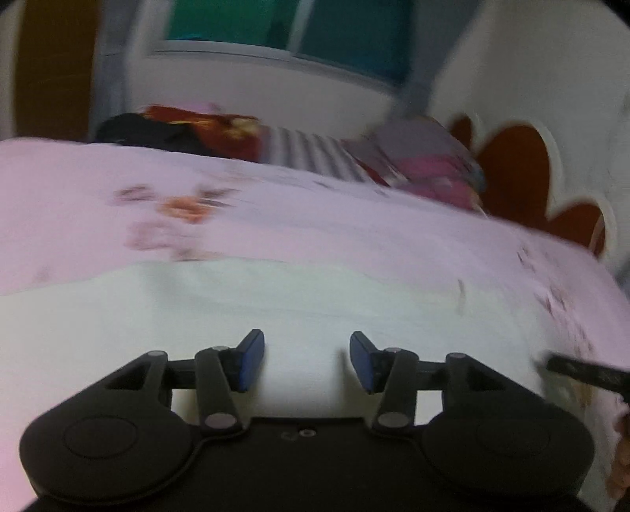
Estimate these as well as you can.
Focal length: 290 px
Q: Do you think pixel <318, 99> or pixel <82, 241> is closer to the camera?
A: Pixel <82, 241>.
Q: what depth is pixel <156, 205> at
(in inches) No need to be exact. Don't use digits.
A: Ten inches.
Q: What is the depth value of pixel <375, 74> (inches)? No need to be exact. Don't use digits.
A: Fifty-nine inches.
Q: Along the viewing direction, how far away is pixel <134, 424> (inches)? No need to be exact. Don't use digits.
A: Two inches.
